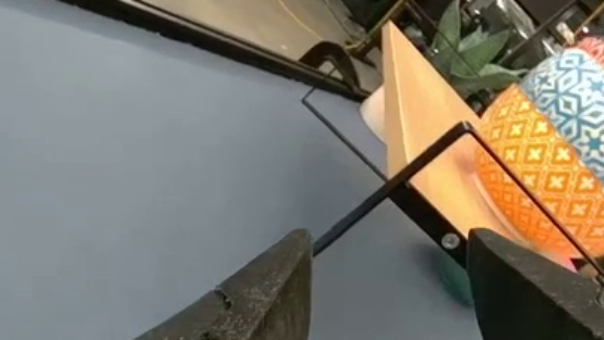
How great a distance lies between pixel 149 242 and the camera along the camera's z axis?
0.862 ft

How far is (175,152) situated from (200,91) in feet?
0.33

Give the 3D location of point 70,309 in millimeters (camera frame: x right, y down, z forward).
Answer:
(-95, 57, 208)

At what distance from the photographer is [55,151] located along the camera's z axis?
261 millimetres

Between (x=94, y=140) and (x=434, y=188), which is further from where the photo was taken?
(x=94, y=140)

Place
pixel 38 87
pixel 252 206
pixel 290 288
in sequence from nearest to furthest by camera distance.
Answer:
pixel 290 288
pixel 38 87
pixel 252 206

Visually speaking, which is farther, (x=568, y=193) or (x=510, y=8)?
(x=510, y=8)

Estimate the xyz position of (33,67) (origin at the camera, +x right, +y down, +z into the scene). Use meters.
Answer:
(-0.155, -0.059, 0.293)

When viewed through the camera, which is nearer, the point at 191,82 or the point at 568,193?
the point at 568,193

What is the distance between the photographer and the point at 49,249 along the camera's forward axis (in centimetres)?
22.0

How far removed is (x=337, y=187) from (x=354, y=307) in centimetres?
14.2

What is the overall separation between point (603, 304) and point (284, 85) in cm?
52.9

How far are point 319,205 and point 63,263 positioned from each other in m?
0.24

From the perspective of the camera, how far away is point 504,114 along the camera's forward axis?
264mm

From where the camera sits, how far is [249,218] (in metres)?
0.34

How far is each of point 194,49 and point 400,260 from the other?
0.29 meters

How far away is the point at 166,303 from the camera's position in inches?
9.60

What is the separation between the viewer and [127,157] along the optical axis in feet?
0.97

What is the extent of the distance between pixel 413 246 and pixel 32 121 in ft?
1.34

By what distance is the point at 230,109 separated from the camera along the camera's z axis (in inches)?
17.09

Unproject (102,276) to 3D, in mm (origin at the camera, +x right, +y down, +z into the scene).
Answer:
(-90, 48, 229)

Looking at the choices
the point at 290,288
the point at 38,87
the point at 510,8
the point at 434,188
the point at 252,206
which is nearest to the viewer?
the point at 290,288

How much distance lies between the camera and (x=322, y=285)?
0.36m
